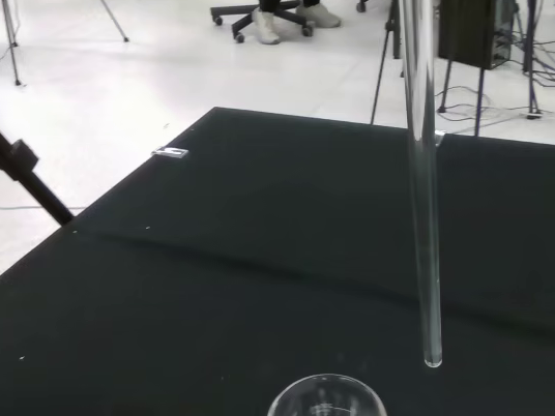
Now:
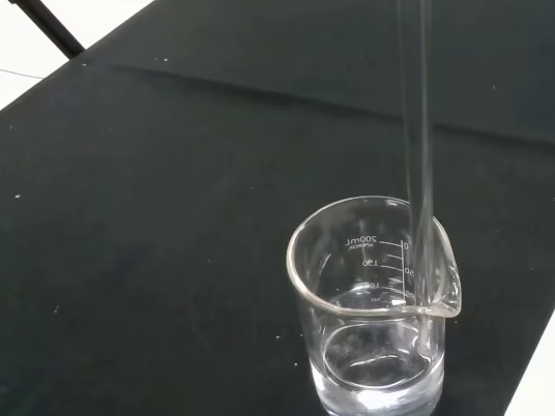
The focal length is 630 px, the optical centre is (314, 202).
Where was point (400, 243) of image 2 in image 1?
[350, 409]
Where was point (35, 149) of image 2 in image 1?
[35, 313]
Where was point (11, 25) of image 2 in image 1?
out of view
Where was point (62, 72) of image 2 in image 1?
[55, 239]
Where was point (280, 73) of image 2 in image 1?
[246, 242]
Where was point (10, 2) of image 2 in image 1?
[12, 179]
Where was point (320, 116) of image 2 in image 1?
[281, 281]
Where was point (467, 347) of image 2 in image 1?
out of view
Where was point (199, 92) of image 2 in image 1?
[178, 259]
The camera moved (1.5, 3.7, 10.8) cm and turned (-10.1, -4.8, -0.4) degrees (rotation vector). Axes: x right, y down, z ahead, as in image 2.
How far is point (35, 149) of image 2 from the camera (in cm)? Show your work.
In image 1: (35, 313)
Lens distortion: small
With the camera's turn undone = (35, 313) rotated by (10.1, 4.8, 0.4) degrees = (99, 197)
Shift in x = 99 − 35 = 64 px
Pixels from centre = 99 − 314 = -215 px
Depth = (focal length × move right − pixels from centre × move ahead) / shift = (630 × 1.5 − (-215) × 10.8) / 64 = (945 − (-2322)) / 64 = 3267 / 64 = 51.0 cm
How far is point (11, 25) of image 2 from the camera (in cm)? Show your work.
In image 1: out of view, so can't triangulate
Depth ≈ 237.4 cm
